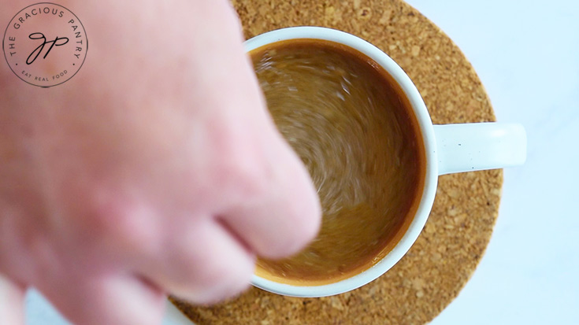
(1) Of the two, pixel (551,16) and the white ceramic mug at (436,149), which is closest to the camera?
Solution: The white ceramic mug at (436,149) is the nearer one.
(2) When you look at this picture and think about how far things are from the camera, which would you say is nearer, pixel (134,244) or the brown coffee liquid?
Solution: Pixel (134,244), I think.
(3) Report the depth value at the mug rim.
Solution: Its depth is about 10 inches.
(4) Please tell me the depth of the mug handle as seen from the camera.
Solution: Around 10 inches.
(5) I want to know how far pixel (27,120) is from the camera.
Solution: Approximately 7 inches.
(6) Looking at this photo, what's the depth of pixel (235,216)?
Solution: Roughly 7 inches.
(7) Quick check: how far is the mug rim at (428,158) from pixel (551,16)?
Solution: roughly 5 inches
